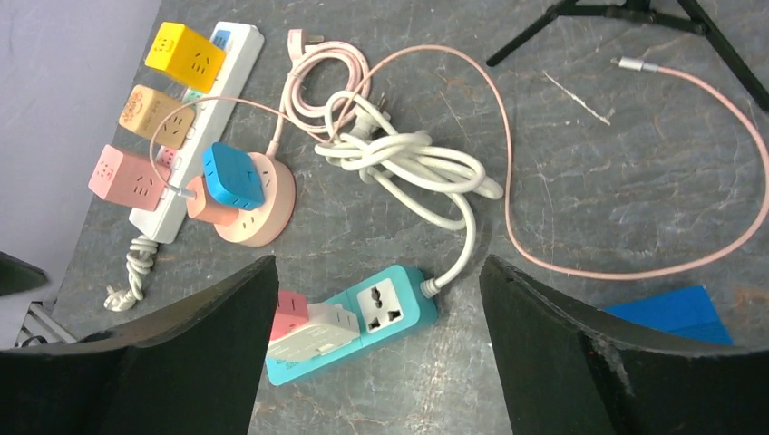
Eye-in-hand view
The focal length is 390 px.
Q1. Would the gripper have to move left or right to meet the pink socket block at (123, 183)?
A1. left

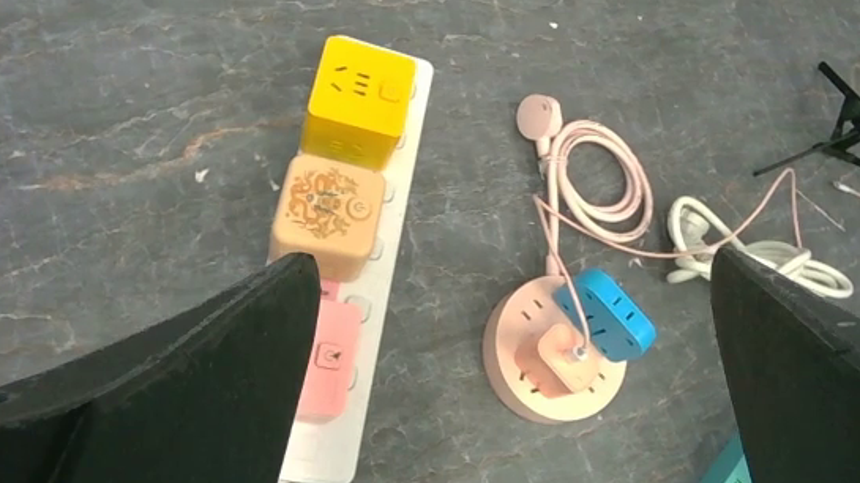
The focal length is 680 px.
Q2. Would the gripper have to move left or right to meet the small blue block at (619, 322)?
A2. right

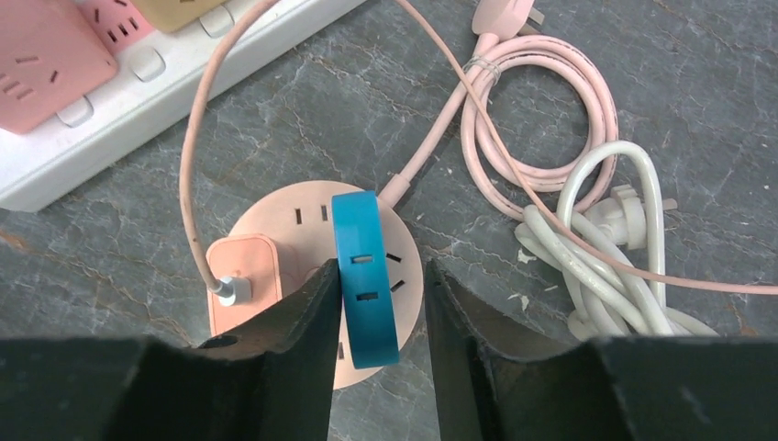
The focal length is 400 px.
Q3. Would the gripper have to move left or right to meet the white power strip at (52, 158)?
A3. left

